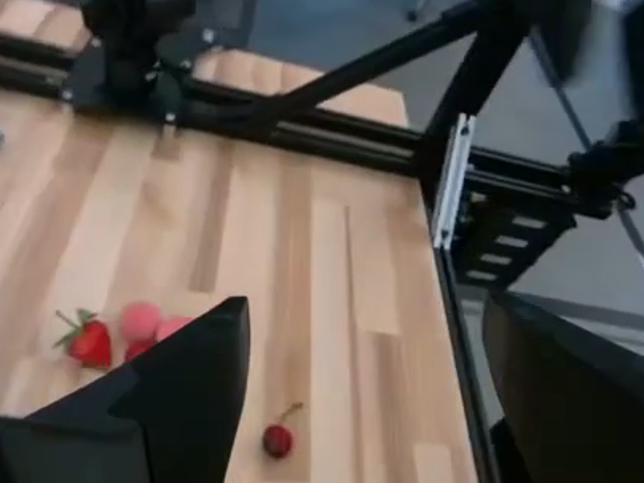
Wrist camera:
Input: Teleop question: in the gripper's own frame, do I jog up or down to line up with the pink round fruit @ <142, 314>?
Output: Down
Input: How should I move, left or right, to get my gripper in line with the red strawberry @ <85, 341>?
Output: Left
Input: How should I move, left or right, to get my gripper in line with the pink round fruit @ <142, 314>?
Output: Left
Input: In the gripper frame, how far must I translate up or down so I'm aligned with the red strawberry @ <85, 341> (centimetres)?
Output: 15.1 cm down
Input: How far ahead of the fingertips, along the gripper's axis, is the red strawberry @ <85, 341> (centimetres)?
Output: 22.5 cm
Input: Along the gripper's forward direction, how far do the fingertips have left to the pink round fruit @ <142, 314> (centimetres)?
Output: 25.8 cm
